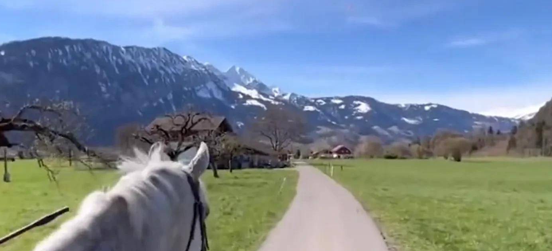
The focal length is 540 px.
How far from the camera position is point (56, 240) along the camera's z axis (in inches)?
98.7

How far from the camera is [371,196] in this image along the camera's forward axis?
993 inches

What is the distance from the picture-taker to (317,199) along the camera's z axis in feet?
77.0

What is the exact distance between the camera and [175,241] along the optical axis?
3.51m

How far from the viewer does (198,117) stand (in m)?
28.0

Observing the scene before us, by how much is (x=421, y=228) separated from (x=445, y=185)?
865 inches

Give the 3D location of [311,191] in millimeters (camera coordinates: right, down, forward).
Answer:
(1781, 3372, 27831)

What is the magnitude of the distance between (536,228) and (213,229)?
30.1 feet

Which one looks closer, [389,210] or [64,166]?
[64,166]

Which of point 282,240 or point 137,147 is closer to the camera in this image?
point 137,147

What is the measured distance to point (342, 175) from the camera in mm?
46500

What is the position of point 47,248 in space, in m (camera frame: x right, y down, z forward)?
(-1.05, 0.56, 2.44)

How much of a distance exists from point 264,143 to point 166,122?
1146 inches

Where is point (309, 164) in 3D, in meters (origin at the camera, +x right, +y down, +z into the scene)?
(4.65, 5.52, 77.74)

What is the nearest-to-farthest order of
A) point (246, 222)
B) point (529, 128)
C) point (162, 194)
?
point (162, 194) → point (246, 222) → point (529, 128)

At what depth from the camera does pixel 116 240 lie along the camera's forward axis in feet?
8.93

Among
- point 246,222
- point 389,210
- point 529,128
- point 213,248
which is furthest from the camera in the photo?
point 529,128

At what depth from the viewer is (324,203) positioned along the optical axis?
21.3 meters

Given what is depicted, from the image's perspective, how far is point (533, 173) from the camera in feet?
107

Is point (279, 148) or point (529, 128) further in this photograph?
point (279, 148)

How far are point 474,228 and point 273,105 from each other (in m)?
49.5

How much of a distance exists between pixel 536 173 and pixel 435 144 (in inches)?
1830

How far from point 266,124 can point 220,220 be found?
39837 millimetres
